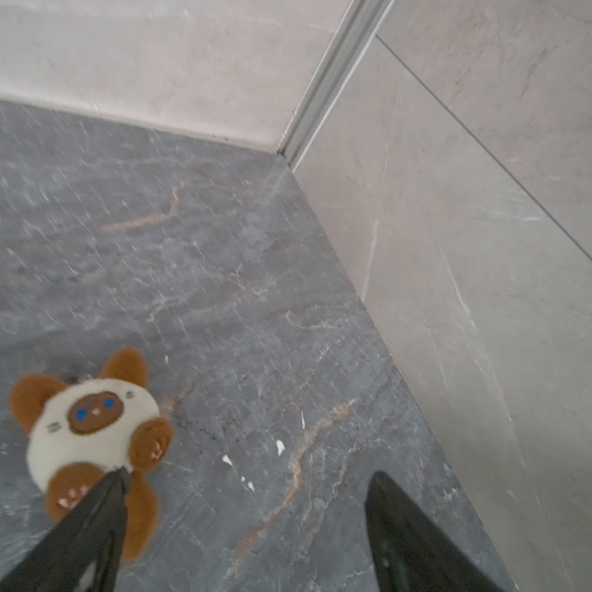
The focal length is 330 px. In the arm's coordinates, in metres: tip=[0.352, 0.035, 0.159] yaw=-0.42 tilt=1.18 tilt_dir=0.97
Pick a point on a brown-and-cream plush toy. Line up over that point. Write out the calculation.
Brown-and-cream plush toy: pixel (90, 425)
Where the gripper would land: (160, 536)
Offset right in the picture ≈ -0.055 m
Offset up in the picture ≈ 0.043 m
Picture right, in the arm's axes = (cos(yaw), sin(yaw)) = (cos(-0.42), sin(-0.42)) = (0.913, -0.408)
Picture up, in the arm's axes = (-sin(yaw), cos(yaw)) = (0.408, 0.913)
Move = offset right · picture right + offset up · picture up = -0.055 · (0.913, -0.408) + 0.043 · (0.408, 0.913) = (-0.033, 0.062) m
Target = tip + move = (0.352, 0.035) + (-0.033, 0.062) = (0.319, 0.097) m
Distance to move = √((-0.033)² + 0.062²) = 0.070 m
Lined up before the move (within 0.02 m)? 0.070 ≥ 0.02, so no
